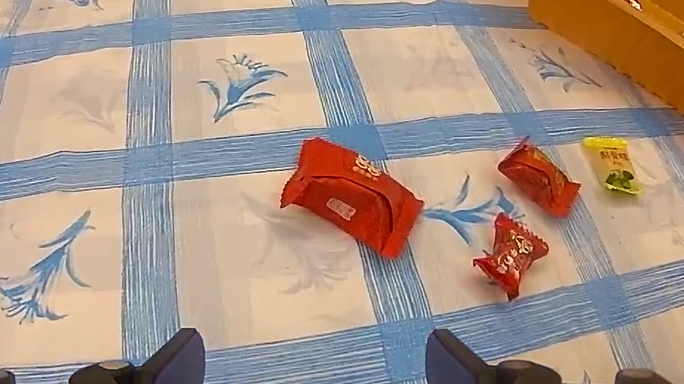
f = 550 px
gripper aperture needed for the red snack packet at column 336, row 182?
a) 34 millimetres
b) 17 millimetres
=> a)
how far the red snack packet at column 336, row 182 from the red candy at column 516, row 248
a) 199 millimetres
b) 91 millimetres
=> b)
